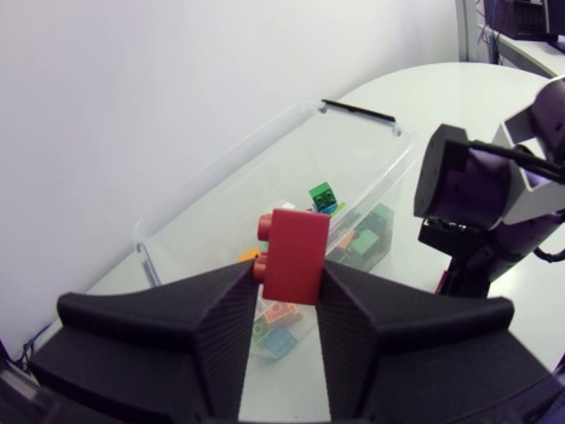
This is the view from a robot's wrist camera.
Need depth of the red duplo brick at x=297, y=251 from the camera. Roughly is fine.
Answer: 0.09 metres
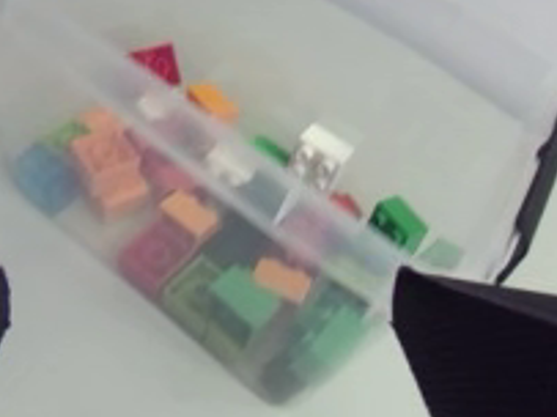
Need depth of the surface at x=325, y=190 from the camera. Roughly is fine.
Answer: 0.39 metres
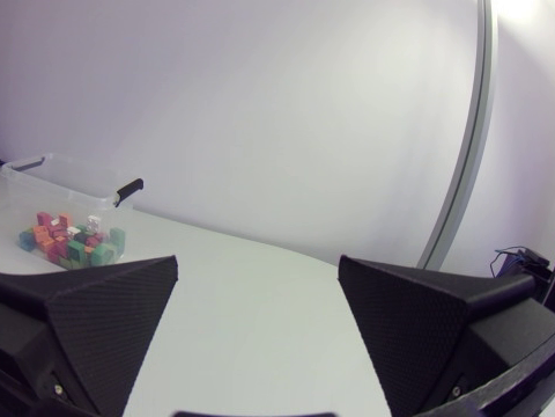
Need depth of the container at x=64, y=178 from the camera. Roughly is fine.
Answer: 0.46 metres
